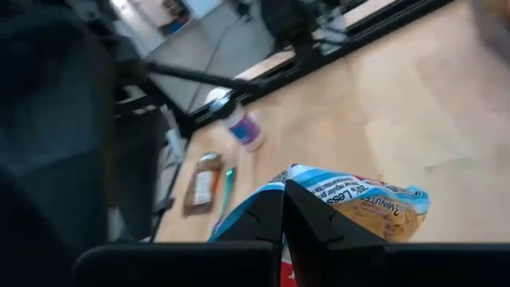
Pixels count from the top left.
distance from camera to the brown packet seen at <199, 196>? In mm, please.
roughly 475 mm
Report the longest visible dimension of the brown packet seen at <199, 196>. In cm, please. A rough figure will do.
roughly 12 cm
